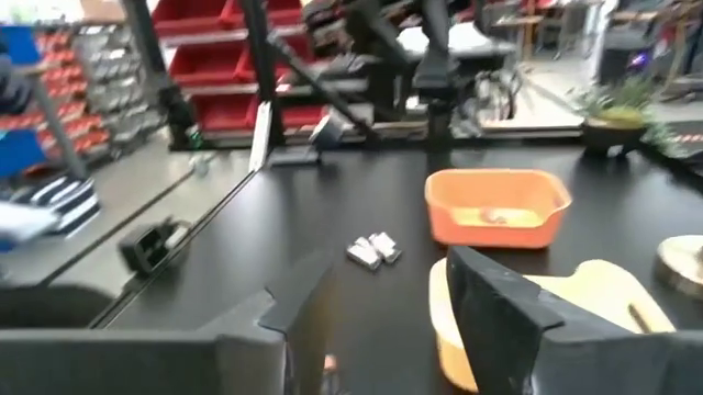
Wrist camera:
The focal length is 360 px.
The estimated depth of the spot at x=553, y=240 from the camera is forty-five centimetres.
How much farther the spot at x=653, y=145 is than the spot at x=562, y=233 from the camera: eighteen centimetres.
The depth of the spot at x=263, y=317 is six centimetres.
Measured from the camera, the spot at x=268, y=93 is eighty-three centimetres away.
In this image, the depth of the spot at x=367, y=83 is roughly one hundred twenty-four centimetres.
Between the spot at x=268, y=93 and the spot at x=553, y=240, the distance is sixty-six centimetres.
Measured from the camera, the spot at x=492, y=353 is eight centimetres away.
